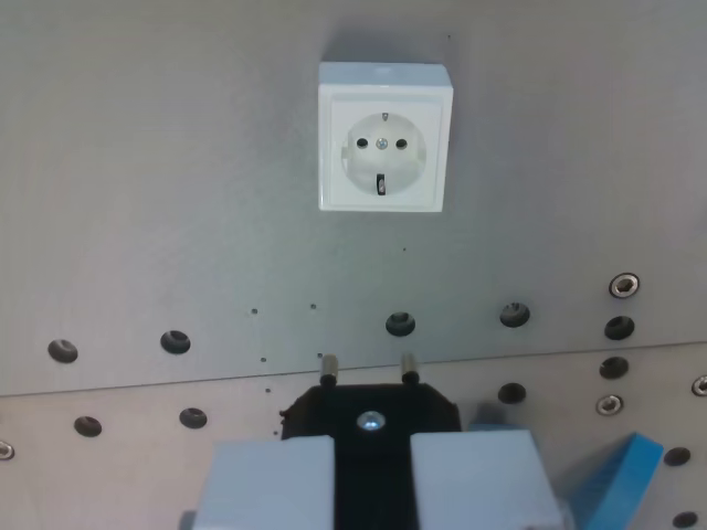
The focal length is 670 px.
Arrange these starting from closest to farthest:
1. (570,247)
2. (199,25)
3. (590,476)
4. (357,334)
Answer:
(199,25), (570,247), (357,334), (590,476)

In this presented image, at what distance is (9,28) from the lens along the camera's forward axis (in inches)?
13.01

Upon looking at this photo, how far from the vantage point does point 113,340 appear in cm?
41.7

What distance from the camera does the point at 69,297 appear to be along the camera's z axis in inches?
15.83

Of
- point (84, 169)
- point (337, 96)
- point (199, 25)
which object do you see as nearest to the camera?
point (337, 96)

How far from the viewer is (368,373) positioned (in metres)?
0.430

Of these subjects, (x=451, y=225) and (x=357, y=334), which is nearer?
(x=451, y=225)

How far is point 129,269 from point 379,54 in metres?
0.189

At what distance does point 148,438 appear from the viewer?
0.454 m

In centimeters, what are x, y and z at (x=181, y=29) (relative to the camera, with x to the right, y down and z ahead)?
(-8.8, -12.0, 33.2)

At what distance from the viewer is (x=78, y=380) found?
431 mm

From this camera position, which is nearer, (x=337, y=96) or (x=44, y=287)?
(x=337, y=96)

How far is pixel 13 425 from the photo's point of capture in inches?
17.61

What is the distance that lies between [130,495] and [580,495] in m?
0.318

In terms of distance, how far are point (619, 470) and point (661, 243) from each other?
163 mm

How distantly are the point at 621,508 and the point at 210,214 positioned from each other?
1.083ft

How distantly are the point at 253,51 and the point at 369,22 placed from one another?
60 mm

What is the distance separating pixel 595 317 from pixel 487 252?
0.273 ft

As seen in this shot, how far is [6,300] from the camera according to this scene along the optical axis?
40.2cm

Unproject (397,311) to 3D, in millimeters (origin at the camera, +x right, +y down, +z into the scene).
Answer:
(22, 24, 408)

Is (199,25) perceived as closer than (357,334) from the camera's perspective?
Yes

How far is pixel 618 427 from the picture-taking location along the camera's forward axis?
1.490ft

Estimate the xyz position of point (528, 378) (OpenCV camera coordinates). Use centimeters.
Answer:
(10.8, 6.9, 43.3)
